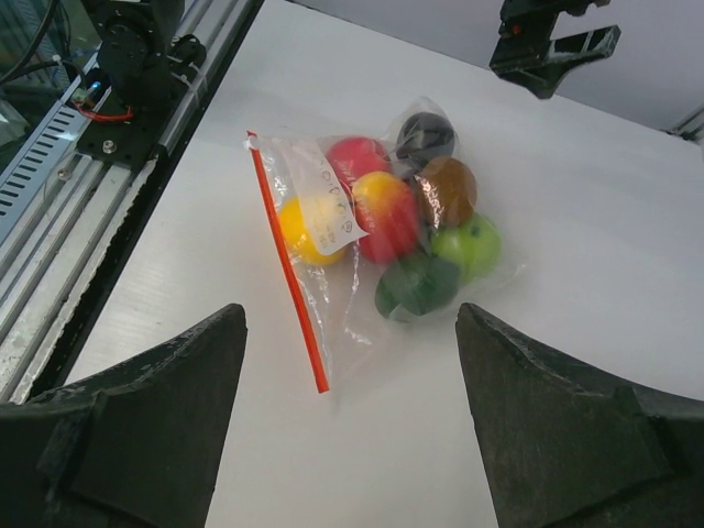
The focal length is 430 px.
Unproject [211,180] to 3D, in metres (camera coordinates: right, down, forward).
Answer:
(-0.160, -0.092, 0.477)

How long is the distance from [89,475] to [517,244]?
0.521 meters

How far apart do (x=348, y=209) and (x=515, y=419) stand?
301mm

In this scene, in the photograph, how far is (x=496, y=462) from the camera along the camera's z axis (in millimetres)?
111

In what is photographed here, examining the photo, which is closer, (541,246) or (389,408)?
(389,408)

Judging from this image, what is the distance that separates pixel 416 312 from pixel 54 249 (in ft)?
1.171

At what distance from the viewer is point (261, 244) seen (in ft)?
1.501

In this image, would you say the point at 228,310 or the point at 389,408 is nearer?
the point at 228,310

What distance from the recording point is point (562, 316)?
49.5cm

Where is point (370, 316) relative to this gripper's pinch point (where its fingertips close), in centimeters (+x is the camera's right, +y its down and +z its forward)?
(1.7, 3.8, 30.0)

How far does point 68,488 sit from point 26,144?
52.1 centimetres

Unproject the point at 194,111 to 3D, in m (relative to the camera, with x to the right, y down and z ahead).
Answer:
(-0.195, -0.184, 0.516)

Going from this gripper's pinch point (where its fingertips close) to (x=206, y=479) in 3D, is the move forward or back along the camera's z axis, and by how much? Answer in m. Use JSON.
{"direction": "back", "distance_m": 0.040}

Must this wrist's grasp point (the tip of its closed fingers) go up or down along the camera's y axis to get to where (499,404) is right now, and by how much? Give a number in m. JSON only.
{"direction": "down", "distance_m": 0.018}

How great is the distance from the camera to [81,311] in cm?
39.9

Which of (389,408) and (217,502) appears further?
(389,408)

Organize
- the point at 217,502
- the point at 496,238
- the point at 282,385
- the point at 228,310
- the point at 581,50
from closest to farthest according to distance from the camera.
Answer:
the point at 228,310, the point at 581,50, the point at 217,502, the point at 282,385, the point at 496,238

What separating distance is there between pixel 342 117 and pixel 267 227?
18.7 centimetres

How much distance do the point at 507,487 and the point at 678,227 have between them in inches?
25.42

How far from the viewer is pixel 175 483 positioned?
0.090m

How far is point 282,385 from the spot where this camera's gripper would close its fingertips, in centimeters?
28.1

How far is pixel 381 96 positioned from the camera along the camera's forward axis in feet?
1.899

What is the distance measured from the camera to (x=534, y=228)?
53.8cm

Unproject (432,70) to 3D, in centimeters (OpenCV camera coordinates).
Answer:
(11.2, -27.9, 61.9)

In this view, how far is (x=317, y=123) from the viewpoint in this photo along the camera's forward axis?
53.8cm

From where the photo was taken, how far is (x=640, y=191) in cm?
60.3

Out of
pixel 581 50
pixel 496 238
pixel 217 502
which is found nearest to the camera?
pixel 581 50
